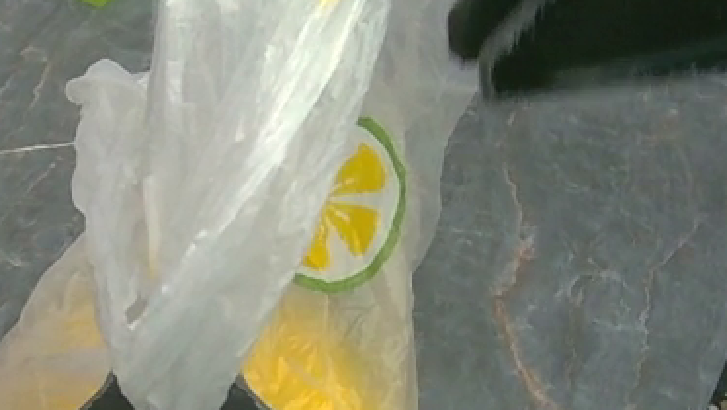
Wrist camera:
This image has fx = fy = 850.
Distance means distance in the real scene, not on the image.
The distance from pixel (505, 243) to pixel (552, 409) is 0.109 m.
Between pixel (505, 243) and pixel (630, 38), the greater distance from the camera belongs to pixel (505, 243).
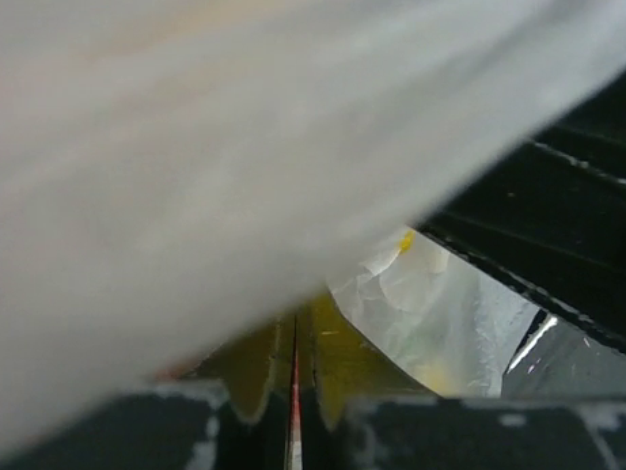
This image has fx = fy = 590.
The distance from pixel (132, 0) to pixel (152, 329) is 0.078 m.
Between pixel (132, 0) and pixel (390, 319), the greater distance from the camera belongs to pixel (390, 319).
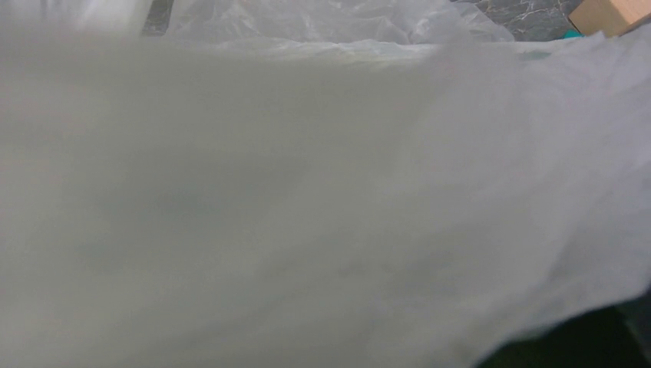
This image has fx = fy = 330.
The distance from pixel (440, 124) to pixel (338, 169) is 0.073 m.
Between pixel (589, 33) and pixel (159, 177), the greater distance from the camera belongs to pixel (589, 33).
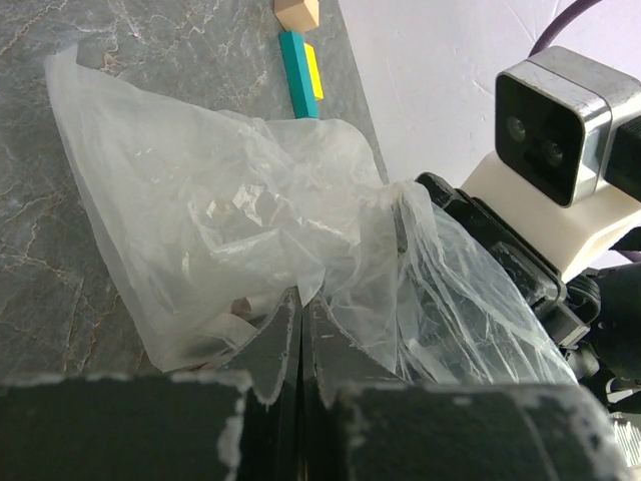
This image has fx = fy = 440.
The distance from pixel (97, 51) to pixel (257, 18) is 0.189 m.
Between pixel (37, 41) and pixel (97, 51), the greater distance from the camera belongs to pixel (97, 51).
